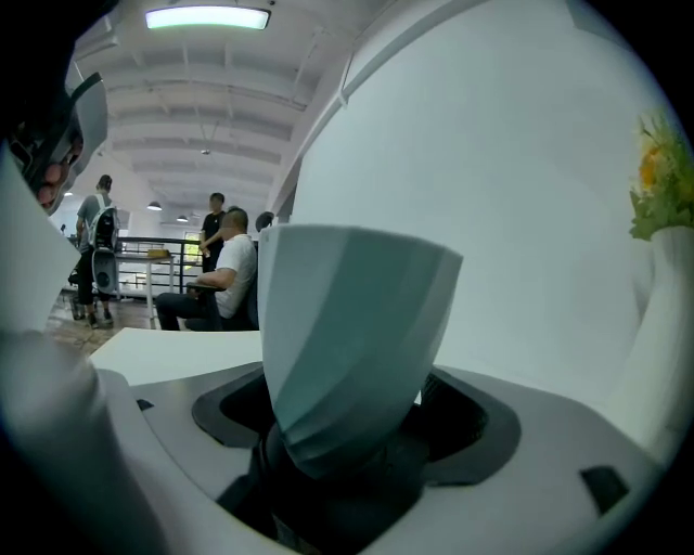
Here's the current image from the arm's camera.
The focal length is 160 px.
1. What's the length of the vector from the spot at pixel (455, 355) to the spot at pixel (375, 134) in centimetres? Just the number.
81
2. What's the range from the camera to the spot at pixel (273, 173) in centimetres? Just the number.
423
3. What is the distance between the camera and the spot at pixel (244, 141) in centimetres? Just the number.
270
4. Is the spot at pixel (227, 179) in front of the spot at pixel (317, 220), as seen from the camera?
no
